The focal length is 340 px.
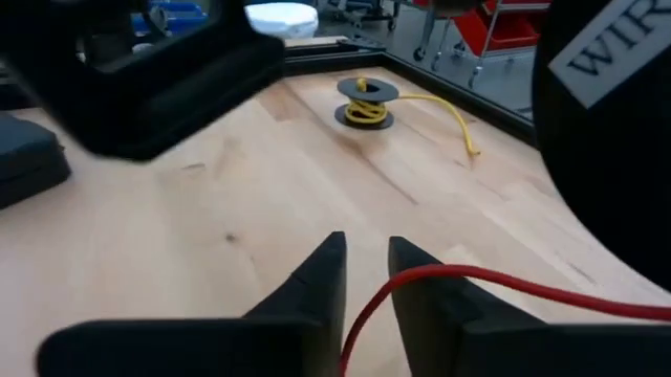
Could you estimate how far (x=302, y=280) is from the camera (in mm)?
73

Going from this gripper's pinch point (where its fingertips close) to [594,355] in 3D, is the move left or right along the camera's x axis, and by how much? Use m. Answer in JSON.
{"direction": "right", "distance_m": 0.017}

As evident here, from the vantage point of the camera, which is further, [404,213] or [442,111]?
[442,111]

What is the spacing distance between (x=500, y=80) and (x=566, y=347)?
11.155 ft

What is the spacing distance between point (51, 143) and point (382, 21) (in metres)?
4.168

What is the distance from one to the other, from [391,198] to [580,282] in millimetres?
137

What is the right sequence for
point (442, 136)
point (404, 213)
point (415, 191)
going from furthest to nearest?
point (442, 136), point (415, 191), point (404, 213)

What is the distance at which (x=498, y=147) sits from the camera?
35.6cm

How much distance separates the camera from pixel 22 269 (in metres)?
0.193

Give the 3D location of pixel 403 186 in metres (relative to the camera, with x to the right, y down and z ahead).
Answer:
(0.055, -0.003, 0.286)

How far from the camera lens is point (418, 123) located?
1.275ft

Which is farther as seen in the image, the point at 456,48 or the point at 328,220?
the point at 456,48

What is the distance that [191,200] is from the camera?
252 millimetres

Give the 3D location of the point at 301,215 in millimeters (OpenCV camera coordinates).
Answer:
(-26, 18, 248)

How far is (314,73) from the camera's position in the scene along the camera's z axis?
492mm

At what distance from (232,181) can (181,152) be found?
6.7cm

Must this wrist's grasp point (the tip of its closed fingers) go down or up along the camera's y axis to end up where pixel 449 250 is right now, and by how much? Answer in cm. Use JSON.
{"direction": "down", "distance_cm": 2.3}

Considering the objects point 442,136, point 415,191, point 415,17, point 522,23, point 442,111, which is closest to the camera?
point 415,191

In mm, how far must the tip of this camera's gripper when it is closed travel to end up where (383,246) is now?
123

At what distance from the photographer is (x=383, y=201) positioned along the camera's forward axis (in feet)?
0.880

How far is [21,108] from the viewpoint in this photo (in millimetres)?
342

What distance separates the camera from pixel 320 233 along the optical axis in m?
0.235

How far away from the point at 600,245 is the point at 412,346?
23.7 cm

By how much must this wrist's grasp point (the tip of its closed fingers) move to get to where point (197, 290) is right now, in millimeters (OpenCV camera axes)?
(-89, 38, 82)

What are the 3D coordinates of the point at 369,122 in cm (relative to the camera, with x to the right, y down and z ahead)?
(3.5, -7.4, 36.8)

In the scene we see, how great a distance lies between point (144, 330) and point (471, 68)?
3.362 meters

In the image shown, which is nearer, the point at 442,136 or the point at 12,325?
the point at 12,325
